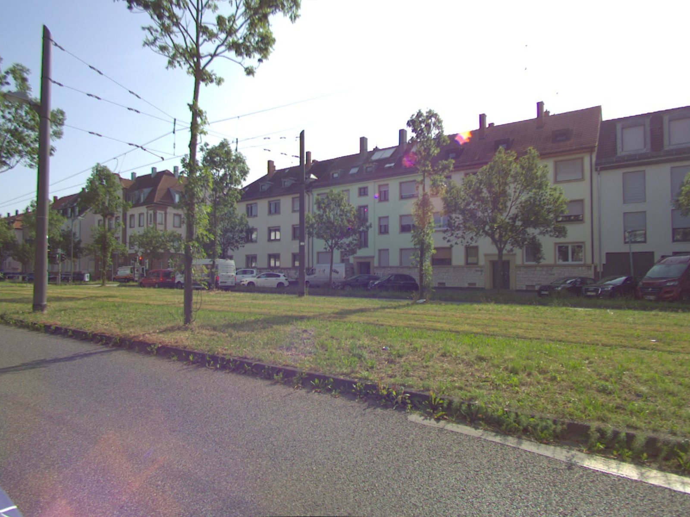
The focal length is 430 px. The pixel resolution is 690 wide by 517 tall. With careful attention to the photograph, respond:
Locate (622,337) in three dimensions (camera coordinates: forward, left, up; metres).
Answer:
(8.55, -5.23, -1.44)

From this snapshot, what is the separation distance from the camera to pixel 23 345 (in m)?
8.11

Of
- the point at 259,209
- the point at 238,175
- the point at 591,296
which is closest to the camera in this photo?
the point at 591,296

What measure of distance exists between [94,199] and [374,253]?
2495 cm

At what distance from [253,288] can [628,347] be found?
1264 inches

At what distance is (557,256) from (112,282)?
6026 centimetres

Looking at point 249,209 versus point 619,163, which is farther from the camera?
point 249,209

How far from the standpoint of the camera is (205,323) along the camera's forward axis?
934cm

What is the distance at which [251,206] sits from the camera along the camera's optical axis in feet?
173

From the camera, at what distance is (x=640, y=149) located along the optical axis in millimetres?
31995

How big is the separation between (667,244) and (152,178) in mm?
70876

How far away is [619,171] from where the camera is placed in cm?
3212

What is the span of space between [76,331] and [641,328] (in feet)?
40.4

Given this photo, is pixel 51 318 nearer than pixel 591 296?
Yes

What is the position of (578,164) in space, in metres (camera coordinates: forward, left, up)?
(33.71, -17.44, 6.87)

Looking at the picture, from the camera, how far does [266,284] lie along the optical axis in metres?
37.6

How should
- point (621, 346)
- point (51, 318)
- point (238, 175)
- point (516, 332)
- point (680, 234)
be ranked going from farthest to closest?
point (680, 234) > point (238, 175) > point (51, 318) > point (516, 332) > point (621, 346)

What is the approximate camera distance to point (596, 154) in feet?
111

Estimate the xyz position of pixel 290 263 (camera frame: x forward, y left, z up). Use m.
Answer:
(48.79, 6.24, -0.55)

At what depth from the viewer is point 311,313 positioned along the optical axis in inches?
522

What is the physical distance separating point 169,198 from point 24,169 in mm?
52442

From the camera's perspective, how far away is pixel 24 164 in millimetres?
17752

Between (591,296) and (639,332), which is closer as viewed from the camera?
(639,332)
